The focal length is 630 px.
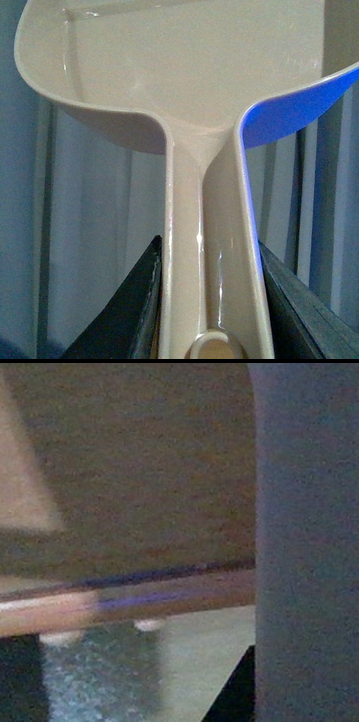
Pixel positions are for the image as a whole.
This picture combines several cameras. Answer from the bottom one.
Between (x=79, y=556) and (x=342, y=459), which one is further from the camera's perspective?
(x=79, y=556)

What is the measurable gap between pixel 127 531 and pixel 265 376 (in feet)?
0.285

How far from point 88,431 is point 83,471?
0.012 m

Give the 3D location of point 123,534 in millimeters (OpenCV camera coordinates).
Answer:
(-15, -2, 173)

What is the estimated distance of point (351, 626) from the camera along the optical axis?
0.075m

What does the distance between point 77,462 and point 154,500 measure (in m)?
0.025

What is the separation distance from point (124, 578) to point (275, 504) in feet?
0.301

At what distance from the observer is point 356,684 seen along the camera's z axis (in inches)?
2.85

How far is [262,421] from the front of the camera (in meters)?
0.093

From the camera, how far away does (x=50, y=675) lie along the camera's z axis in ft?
2.408

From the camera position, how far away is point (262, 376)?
0.309 feet

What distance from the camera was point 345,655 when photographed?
0.074 meters

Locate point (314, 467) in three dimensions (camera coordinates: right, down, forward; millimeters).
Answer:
(18, -10, 84)

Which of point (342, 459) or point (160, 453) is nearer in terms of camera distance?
point (342, 459)

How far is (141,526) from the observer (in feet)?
0.564

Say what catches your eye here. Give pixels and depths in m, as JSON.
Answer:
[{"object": "brush handle", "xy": [325, 460], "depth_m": 0.083}]

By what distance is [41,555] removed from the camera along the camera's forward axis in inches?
7.11
